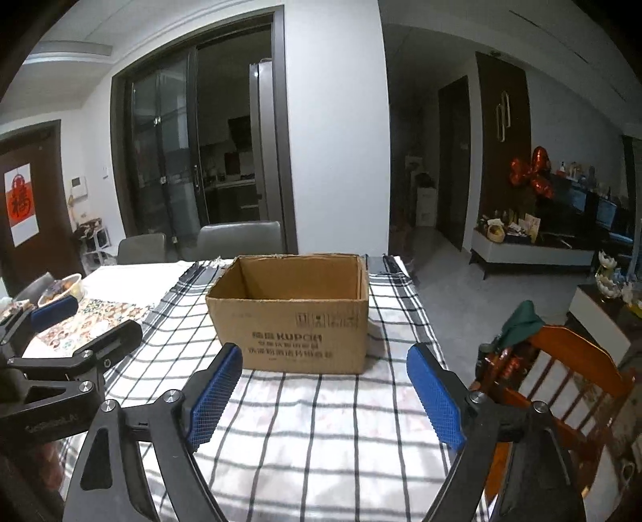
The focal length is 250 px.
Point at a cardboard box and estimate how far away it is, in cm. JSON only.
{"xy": [291, 317], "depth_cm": 32.8}
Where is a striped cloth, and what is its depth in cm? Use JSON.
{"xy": [321, 422], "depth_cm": 30.8}
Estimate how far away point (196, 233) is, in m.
1.753
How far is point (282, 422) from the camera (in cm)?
30.7
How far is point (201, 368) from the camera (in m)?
0.396
